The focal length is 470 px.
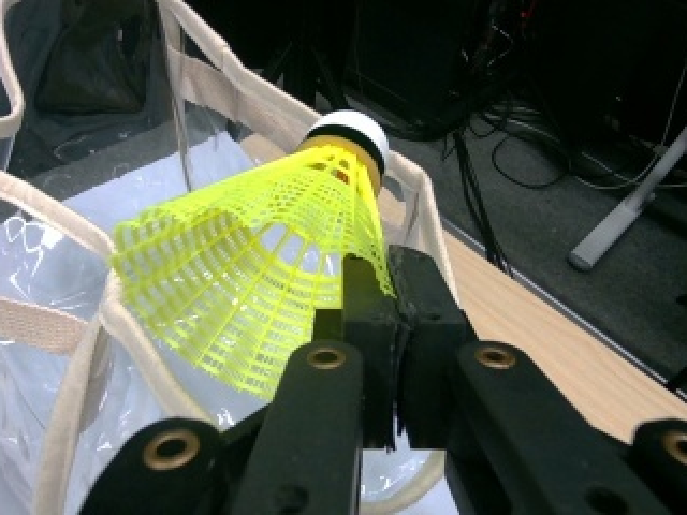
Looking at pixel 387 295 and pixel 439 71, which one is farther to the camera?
pixel 439 71

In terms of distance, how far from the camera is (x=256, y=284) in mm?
164

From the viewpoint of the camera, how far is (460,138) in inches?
63.25

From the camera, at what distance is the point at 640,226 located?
4.795 ft

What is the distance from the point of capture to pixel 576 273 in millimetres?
1306

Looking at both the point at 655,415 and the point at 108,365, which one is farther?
the point at 655,415

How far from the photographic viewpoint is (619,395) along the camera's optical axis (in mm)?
376

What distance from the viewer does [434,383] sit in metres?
0.08

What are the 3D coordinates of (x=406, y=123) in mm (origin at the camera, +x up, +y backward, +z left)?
(476, -1652, -225)

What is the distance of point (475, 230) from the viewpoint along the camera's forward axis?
1.37 metres

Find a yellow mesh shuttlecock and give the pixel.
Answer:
(245, 290)

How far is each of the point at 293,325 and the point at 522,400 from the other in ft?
0.35

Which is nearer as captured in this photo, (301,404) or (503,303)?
(301,404)

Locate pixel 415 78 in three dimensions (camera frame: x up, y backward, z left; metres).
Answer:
(0.599, -1.553, -0.240)

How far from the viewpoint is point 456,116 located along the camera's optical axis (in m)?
1.60

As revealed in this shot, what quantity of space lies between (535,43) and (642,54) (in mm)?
396

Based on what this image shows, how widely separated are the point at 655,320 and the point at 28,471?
139.3 centimetres

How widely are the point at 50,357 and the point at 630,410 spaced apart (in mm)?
435
